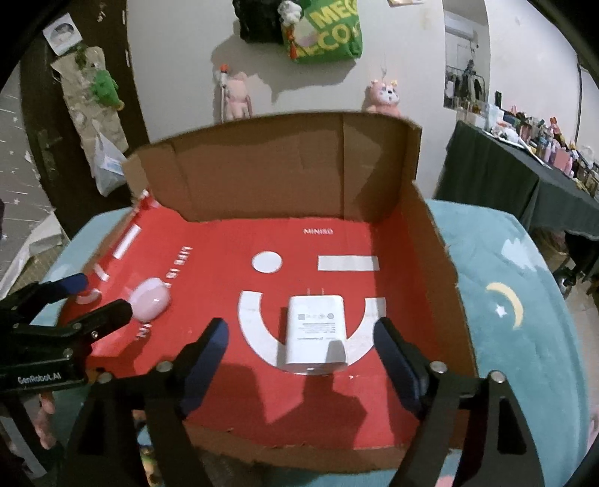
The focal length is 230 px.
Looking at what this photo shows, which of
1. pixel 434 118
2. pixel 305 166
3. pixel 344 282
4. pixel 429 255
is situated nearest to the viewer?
pixel 429 255

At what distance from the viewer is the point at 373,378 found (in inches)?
6.16

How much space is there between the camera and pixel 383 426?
0.127m

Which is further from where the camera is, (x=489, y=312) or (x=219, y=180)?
(x=219, y=180)

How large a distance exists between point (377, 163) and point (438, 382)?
23.1 centimetres

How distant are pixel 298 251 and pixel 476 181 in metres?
1.054

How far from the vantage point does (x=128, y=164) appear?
23.4 centimetres

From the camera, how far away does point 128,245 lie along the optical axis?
250 millimetres

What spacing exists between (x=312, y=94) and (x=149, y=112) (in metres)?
1.026

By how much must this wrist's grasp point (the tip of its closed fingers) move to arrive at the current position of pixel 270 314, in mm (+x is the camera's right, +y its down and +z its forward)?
(-29, 14, 77)

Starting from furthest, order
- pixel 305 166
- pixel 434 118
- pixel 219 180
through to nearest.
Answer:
1. pixel 434 118
2. pixel 219 180
3. pixel 305 166

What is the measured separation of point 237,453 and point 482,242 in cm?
36.6

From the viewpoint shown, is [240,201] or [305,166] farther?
[240,201]

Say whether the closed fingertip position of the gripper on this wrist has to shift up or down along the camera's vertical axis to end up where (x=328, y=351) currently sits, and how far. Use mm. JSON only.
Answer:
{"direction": "down", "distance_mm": 28}

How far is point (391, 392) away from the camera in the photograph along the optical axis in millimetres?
145

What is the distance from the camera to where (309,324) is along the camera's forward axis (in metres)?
0.169

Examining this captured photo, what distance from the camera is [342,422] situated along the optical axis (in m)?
0.135

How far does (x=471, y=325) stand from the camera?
175 mm

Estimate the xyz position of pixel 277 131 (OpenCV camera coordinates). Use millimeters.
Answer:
(-25, -140, 221)

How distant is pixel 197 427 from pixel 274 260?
187mm

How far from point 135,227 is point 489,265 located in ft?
1.595

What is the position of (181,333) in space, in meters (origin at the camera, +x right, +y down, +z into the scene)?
(-0.116, 0.071, 0.194)

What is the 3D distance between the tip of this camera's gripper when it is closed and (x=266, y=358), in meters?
0.071

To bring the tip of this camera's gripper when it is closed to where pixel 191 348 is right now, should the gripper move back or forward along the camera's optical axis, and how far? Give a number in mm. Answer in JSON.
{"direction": "back", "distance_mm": 51}

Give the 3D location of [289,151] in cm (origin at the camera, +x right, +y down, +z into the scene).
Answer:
(-1.2, -12.2, 23.8)

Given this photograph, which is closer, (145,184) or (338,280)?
(338,280)

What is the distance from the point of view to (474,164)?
2.598ft
